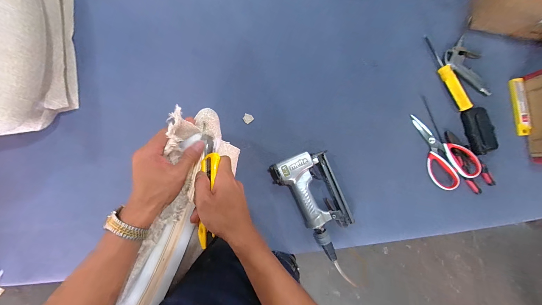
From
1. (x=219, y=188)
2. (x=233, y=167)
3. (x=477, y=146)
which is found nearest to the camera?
(x=219, y=188)

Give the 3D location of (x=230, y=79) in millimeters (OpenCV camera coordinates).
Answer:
(-105, -185, 587)

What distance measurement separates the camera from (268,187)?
55.9 centimetres

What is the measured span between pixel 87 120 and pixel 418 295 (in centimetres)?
161.5

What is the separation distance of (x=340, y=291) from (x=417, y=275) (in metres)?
0.463

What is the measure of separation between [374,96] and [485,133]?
0.868ft

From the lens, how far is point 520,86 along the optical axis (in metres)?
0.549

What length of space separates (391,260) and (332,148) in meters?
0.989

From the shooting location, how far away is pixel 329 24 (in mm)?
559

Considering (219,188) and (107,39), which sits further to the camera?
(107,39)

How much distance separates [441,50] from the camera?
0.568 meters

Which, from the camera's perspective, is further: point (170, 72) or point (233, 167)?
point (170, 72)

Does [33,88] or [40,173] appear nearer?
[33,88]

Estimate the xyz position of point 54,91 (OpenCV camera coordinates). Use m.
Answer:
(-0.508, -0.142, 0.538)

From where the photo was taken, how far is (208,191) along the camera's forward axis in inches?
12.59

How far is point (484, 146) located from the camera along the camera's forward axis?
536mm

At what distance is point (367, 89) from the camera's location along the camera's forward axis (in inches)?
22.47

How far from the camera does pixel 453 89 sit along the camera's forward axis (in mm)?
548

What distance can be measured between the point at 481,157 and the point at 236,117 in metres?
0.645

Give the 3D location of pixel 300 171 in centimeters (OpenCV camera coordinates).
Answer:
(6.8, 4.3, 52.2)

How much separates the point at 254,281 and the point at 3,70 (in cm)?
64.5

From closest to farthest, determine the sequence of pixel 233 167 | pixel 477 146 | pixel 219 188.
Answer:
pixel 219 188
pixel 233 167
pixel 477 146

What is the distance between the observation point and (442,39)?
569 mm
